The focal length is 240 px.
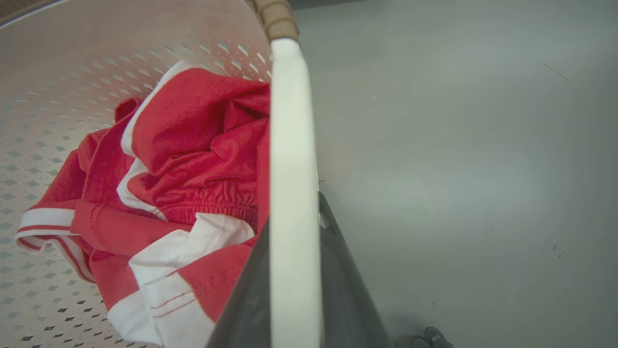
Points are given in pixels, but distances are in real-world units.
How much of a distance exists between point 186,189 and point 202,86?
6.4 cm

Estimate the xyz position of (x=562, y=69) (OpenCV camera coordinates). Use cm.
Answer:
(32.4, -15.8, 28.5)

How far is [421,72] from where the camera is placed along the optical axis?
268 mm

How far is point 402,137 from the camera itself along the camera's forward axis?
0.264 m

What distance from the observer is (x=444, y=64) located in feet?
0.879

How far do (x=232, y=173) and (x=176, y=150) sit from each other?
3.7 cm

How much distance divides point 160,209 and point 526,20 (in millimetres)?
486

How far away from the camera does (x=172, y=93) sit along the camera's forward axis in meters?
0.141

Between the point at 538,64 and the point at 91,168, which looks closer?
the point at 91,168

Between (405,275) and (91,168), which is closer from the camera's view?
(91,168)

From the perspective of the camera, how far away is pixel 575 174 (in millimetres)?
260

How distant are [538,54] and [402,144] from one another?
0.754ft

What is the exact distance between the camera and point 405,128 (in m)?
0.265

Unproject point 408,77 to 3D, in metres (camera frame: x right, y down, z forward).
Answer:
(0.112, -0.131, 0.268)

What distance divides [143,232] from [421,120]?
0.276m

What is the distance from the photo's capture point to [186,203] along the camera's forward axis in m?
0.146

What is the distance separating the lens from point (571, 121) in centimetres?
26.9

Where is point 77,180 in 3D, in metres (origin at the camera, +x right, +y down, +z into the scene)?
(-0.176, -0.010, 0.174)

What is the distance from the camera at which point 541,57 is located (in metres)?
0.289

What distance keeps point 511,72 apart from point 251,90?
315 mm
